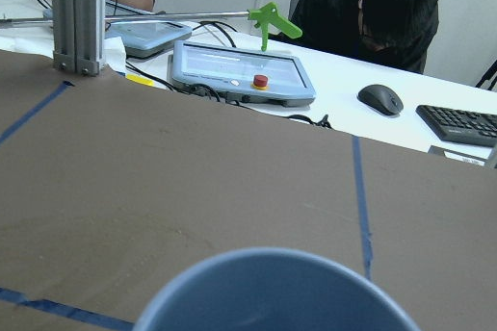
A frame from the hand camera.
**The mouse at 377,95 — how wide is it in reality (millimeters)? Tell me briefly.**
The estimated width of the mouse at 377,95 is 58 mm.

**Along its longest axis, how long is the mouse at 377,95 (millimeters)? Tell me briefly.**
The span of the mouse at 377,95 along its longest direction is 94 mm.

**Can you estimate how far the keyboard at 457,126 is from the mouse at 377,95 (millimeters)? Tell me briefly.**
Taking depth into account, the mouse at 377,95 and the keyboard at 457,126 are 177 mm apart.

